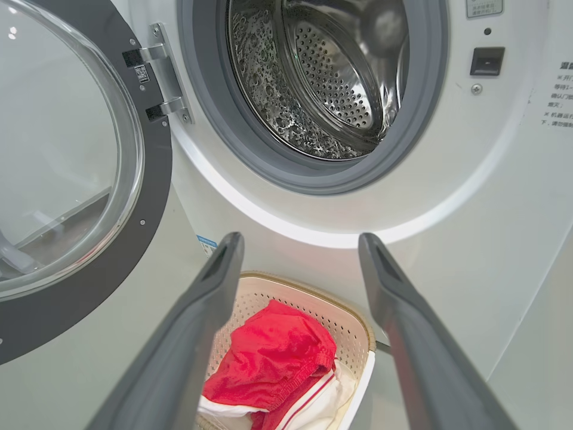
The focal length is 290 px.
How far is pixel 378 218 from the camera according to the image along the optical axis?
0.373m

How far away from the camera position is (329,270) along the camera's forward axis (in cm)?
45.0

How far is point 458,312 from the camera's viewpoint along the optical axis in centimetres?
36.8

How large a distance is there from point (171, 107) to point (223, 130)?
0.083 metres

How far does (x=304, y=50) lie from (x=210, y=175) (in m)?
0.387

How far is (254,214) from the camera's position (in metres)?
0.485

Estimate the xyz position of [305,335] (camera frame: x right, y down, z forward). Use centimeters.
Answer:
(2.7, 17.8, 41.9)

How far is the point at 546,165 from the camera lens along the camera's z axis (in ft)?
0.776

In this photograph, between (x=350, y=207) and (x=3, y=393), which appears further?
(x=3, y=393)

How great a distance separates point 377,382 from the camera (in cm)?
46.6

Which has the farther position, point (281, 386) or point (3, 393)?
point (3, 393)

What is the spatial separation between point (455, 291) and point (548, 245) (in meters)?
0.116

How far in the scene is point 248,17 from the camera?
0.577 meters

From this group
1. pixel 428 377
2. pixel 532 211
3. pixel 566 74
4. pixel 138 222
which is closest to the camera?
pixel 428 377

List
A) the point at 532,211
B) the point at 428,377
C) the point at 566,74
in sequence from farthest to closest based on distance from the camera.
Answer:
the point at 532,211
the point at 566,74
the point at 428,377

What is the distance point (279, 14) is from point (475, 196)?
58.2cm

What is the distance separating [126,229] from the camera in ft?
1.359

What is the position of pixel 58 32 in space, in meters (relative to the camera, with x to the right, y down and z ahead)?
(-0.253, -0.203, 0.331)

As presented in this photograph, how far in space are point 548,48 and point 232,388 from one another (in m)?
0.449

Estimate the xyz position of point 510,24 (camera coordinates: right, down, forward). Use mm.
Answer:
(166, -142, 218)

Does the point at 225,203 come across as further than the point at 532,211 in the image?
Yes

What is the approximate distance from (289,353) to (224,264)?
35.5 centimetres

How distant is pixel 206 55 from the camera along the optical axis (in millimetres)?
417
